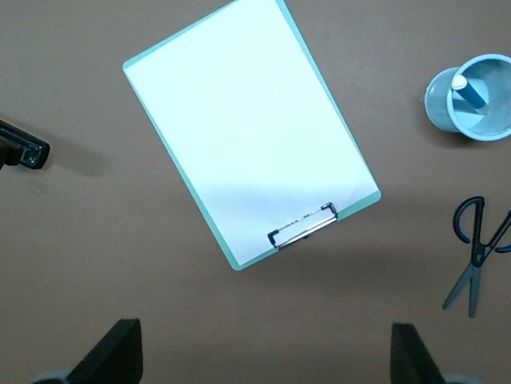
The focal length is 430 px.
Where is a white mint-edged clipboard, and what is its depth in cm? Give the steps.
Position in the image: (233, 92)
Edges: (196, 22), (306, 234)
Size in pixels = sqrt((306 - 196)**2 + (234 - 22)**2) = 239 px
Real size ~ 30.4 cm
Depth = focal length * real size / size in pixels = 430 * 30.4 / 239 = 54.7 cm
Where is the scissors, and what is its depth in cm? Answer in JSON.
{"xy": [479, 250], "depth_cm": 55.4}
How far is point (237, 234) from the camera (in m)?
0.56
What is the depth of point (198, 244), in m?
0.57
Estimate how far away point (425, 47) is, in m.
0.53
